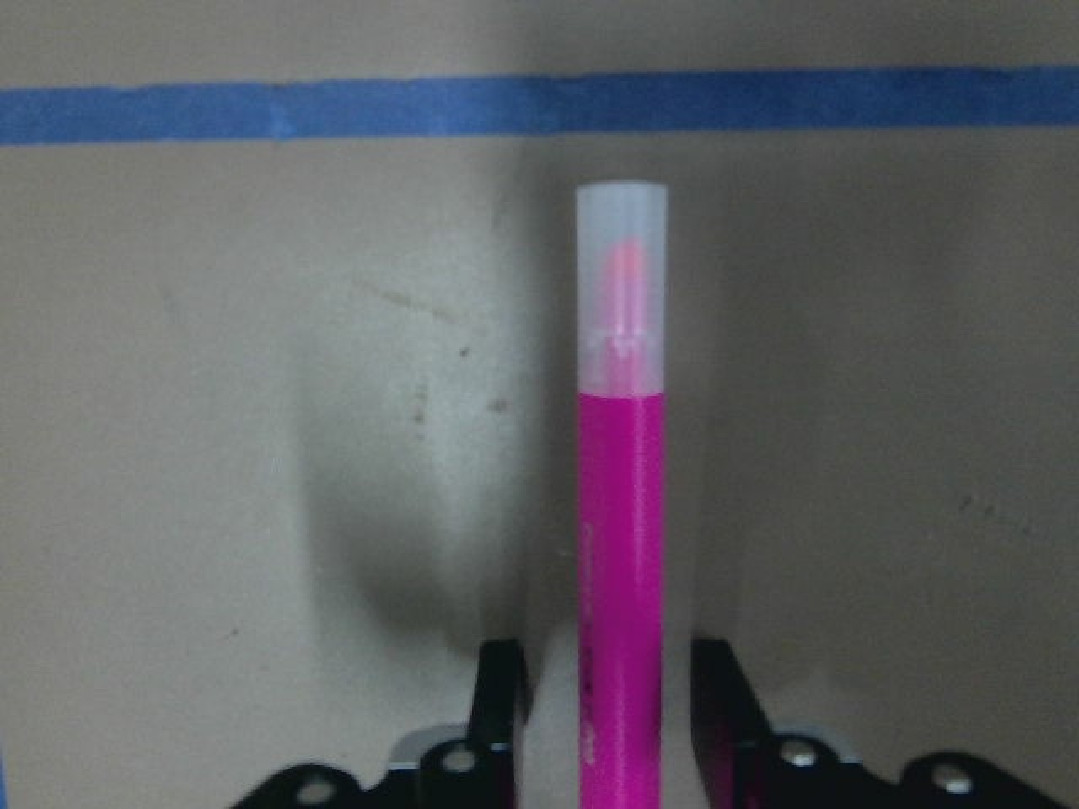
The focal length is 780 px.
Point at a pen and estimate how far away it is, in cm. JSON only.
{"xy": [619, 214], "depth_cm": 12.6}
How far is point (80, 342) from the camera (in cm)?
14.6
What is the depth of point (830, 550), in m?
0.149
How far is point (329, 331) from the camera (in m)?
0.145
